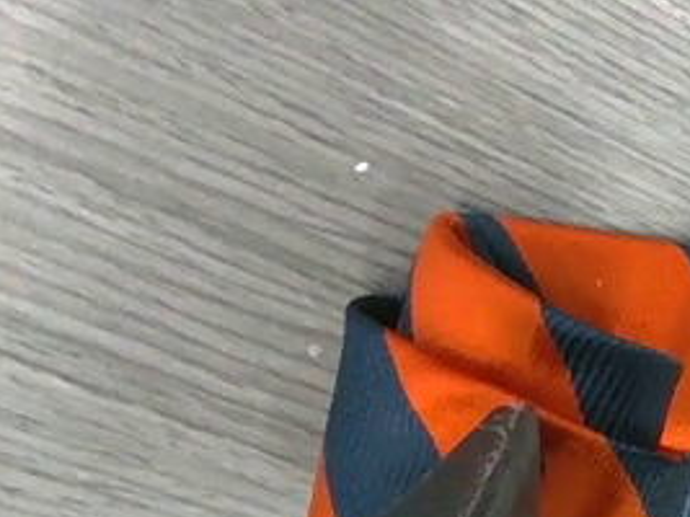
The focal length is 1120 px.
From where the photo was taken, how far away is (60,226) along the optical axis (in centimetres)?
18.2

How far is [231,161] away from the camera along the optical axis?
17.9cm

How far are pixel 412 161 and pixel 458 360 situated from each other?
33 mm

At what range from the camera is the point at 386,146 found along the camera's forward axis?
17.8 cm

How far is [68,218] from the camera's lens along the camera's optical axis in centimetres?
18.1

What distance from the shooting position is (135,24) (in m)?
0.176

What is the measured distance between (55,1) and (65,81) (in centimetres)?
1.1

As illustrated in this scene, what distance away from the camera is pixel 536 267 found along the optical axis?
0.176 metres

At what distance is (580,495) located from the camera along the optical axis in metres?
0.159

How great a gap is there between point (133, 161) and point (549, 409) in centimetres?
7.2

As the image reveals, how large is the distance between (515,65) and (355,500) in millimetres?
71

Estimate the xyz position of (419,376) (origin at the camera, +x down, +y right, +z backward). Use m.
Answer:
(0.017, 0.011, -0.167)

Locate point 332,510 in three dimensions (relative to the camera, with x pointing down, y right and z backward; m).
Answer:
(0.038, -0.001, -0.173)

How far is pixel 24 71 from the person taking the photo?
178 mm

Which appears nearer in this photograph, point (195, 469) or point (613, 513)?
point (613, 513)

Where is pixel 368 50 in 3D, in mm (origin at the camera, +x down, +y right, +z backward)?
(-32, 4, -176)

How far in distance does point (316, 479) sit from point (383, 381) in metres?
0.021

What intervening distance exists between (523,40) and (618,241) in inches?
1.38

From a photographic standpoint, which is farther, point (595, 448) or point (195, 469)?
point (195, 469)

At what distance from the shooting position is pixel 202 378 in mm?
186
